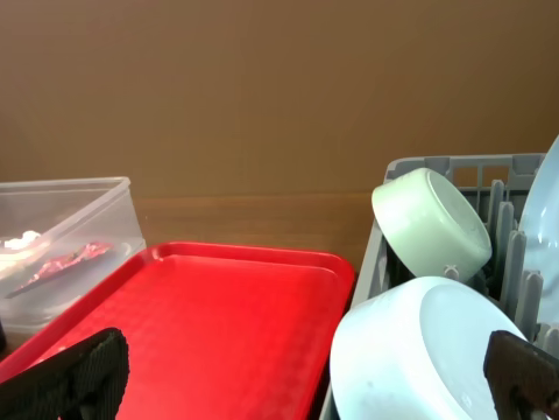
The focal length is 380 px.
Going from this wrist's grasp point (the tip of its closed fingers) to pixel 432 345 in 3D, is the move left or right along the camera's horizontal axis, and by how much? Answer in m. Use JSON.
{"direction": "right", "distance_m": 0.062}

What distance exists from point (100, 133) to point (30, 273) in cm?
38.6

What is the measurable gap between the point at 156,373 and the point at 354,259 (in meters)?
0.24

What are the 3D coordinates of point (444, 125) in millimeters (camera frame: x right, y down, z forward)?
(245, -125, 543)

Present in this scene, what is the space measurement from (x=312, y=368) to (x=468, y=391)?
0.18 m

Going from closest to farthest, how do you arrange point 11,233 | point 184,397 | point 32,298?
point 184,397 → point 32,298 → point 11,233

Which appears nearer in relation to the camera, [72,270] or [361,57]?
[72,270]

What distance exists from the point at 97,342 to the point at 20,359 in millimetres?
376

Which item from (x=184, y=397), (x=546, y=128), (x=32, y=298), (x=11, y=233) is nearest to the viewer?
(x=184, y=397)

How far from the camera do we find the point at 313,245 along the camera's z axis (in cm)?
49.9

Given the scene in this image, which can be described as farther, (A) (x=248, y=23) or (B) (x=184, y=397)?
(A) (x=248, y=23)

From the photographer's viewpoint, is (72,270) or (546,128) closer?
(72,270)

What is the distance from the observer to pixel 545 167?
0.33 metres

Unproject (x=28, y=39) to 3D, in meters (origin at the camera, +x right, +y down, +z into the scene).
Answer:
(-0.425, -0.290, 0.668)

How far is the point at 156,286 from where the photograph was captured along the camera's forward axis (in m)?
0.47

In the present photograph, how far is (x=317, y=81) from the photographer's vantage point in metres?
0.57

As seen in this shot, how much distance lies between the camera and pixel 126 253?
0.53 metres

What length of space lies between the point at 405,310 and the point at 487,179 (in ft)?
1.03

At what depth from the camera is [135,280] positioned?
48.6 cm

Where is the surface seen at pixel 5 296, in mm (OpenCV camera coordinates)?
(-298, 95, 431)

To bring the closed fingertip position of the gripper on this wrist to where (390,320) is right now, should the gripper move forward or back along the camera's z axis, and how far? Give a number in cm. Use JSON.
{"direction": "forward", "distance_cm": 8.5}

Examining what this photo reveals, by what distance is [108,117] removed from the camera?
697mm

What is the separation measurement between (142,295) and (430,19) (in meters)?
0.51

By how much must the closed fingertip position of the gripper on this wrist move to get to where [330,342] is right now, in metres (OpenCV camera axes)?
(0.038, 0.081, 0.233)

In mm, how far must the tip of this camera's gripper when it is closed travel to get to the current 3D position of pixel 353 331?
107

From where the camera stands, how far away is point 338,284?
1.342 feet

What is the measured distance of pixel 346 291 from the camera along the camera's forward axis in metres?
0.39
